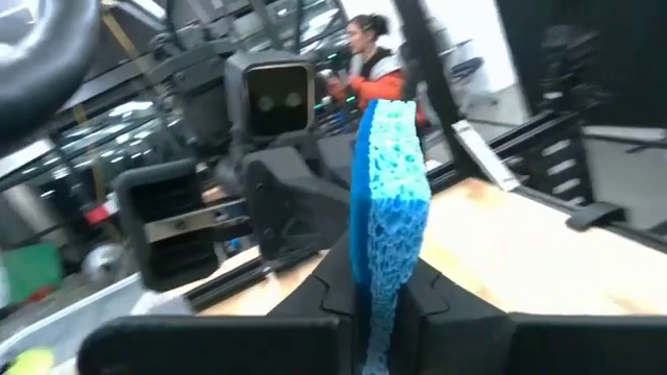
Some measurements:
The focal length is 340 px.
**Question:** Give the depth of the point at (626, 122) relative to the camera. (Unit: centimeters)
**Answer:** 219.7 cm.

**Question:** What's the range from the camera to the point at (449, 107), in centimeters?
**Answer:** 60.3 cm.

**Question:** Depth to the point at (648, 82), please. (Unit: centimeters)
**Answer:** 195.1 cm.

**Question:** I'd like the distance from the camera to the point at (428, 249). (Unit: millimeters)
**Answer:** 490 mm.

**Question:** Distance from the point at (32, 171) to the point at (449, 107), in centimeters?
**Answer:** 530.5 cm.

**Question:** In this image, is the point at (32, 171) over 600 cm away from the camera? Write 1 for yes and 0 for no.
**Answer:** 0

